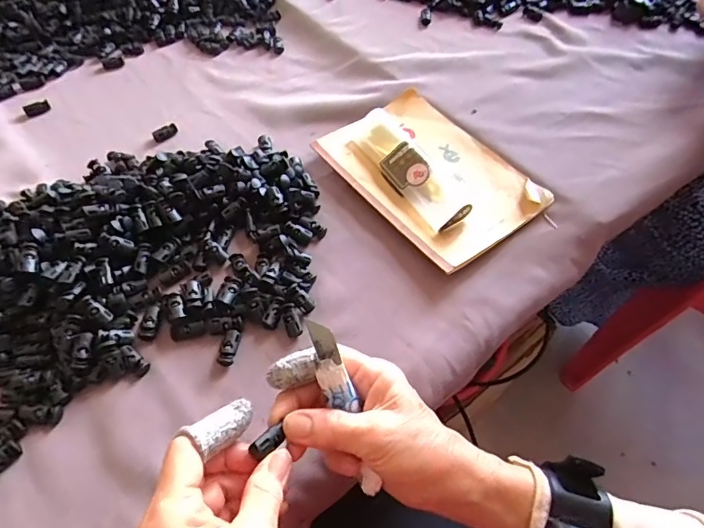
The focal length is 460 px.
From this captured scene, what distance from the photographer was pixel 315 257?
0.42 m

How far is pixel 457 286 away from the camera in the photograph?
15.85 inches

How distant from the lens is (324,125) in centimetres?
52.3

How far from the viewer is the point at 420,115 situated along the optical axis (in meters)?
0.52

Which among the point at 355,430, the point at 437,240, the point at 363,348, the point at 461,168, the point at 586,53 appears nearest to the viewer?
the point at 355,430

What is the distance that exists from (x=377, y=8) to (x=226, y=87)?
242 millimetres

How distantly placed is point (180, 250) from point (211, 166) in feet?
0.29

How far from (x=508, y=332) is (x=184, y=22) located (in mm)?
578

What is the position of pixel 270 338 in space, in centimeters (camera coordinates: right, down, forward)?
(-6.7, 6.2, 37.9)

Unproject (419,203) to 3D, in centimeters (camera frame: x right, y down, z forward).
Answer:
(6.5, -5.8, 44.1)

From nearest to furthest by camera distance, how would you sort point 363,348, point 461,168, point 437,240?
point 363,348 → point 437,240 → point 461,168

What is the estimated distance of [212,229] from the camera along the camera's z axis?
1.403 feet

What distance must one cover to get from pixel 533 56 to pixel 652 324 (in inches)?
19.36

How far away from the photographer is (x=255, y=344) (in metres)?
0.38

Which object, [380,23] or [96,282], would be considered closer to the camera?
[96,282]

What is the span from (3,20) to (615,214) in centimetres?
76.6

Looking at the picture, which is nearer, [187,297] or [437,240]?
[187,297]

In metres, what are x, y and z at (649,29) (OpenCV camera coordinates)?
(0.407, -0.321, 0.630)

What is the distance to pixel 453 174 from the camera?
46.9cm

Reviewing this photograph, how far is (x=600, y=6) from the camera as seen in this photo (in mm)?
635

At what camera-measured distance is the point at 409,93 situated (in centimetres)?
53.0

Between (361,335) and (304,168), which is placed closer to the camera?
(361,335)

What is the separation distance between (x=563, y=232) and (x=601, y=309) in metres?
0.50
